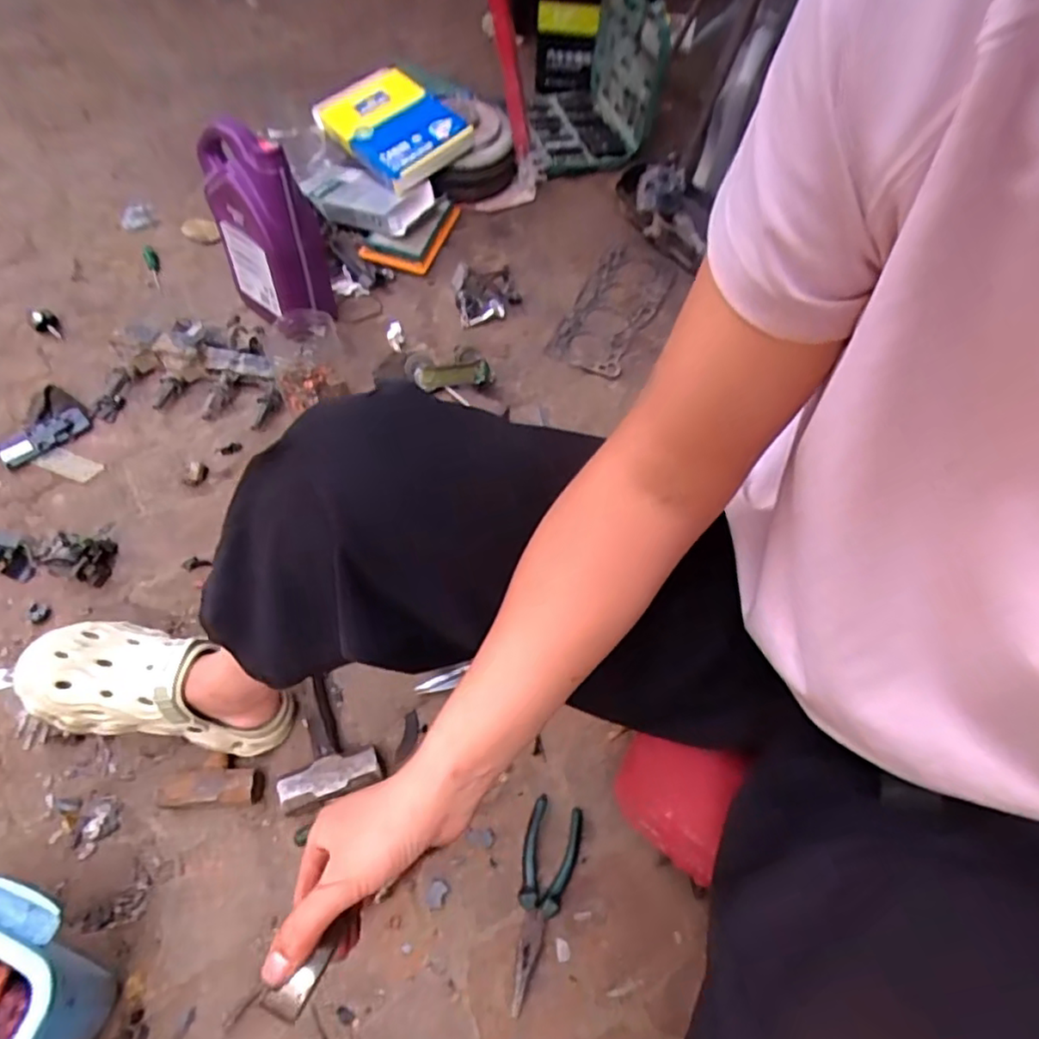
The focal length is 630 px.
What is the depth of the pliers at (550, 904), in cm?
62.3
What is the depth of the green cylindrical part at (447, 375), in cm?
92.8
